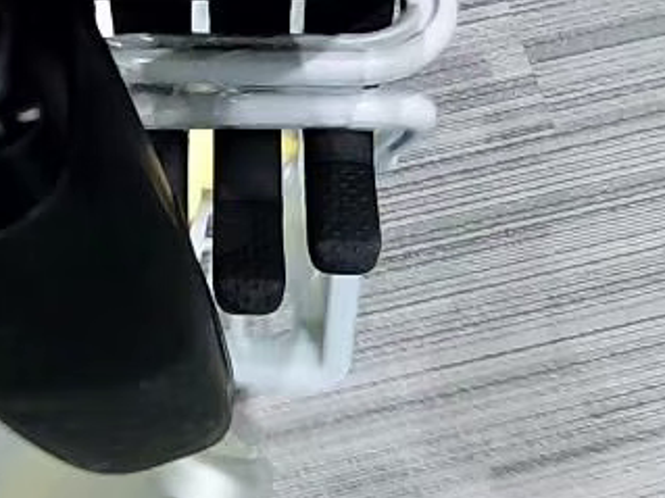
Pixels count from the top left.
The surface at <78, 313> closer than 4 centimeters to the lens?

no

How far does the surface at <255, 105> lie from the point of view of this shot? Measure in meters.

0.109 meters

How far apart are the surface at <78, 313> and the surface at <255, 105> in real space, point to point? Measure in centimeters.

5.7 centimeters

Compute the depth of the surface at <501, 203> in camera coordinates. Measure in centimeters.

68.0 centimeters

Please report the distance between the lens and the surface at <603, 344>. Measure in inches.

26.4 inches

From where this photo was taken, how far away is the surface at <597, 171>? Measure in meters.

0.702 meters

